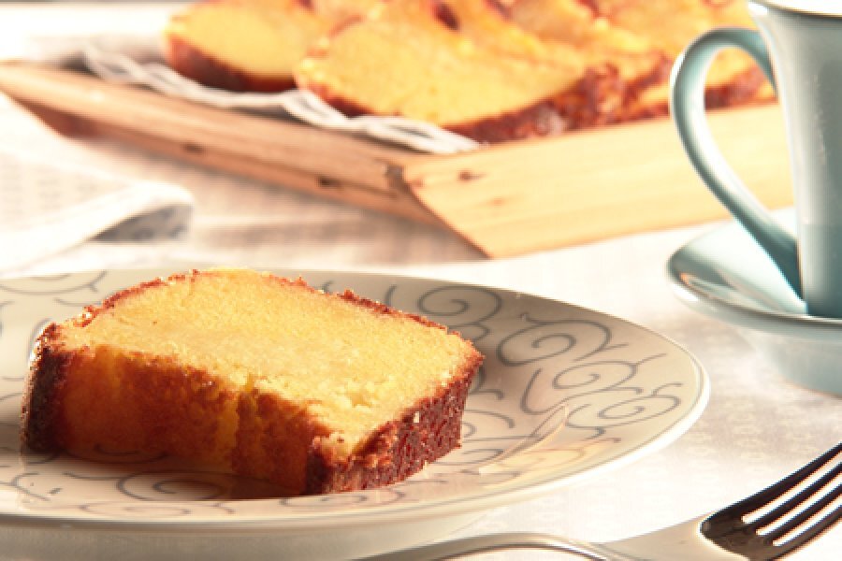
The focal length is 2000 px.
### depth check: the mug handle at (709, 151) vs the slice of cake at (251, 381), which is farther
It would be the mug handle.

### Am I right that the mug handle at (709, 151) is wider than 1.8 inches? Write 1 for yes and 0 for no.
0

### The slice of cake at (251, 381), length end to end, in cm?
Roughly 8.7 centimeters at its longest.

